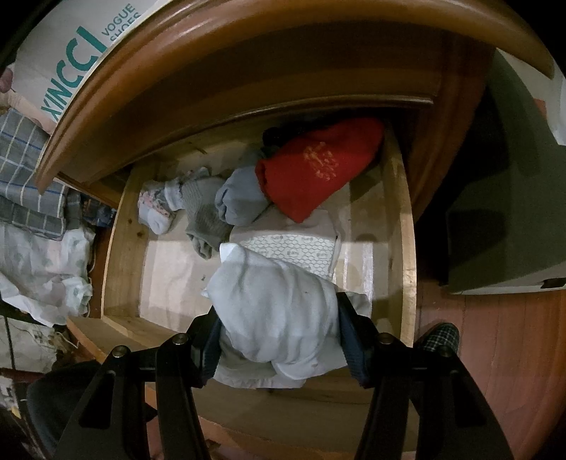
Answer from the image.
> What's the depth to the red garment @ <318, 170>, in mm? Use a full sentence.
The distance between the lens and the red garment @ <318, 170> is 169mm.
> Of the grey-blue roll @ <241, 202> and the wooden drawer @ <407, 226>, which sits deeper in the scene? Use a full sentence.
Out of the grey-blue roll @ <241, 202> and the wooden drawer @ <407, 226>, the one further from the camera is the grey-blue roll.
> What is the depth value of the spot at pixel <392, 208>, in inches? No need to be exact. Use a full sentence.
Along the camera's viewing axis, the spot at pixel <392, 208> is 6in out.
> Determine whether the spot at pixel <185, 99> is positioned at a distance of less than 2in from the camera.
No
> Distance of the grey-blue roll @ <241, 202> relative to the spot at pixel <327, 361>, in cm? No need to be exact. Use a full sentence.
The distance separating the spot at pixel <327, 361> and the grey-blue roll @ <241, 202> is roughly 16cm.
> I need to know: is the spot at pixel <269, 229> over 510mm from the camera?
No
